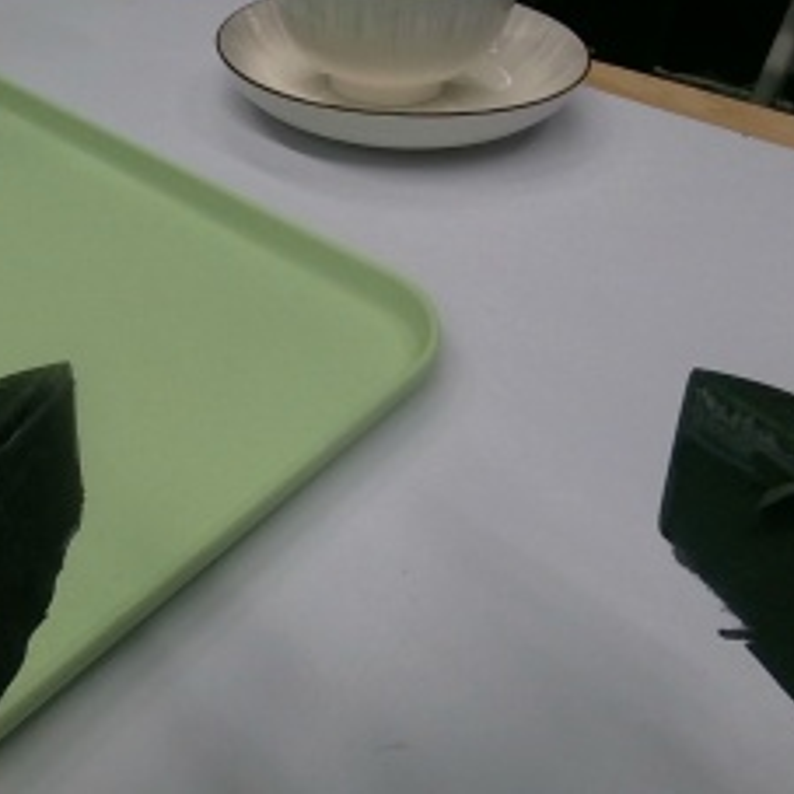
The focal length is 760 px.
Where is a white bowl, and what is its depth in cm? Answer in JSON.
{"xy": [393, 15], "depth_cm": 31.3}
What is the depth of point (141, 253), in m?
0.283
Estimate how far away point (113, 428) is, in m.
0.220
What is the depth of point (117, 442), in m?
0.216
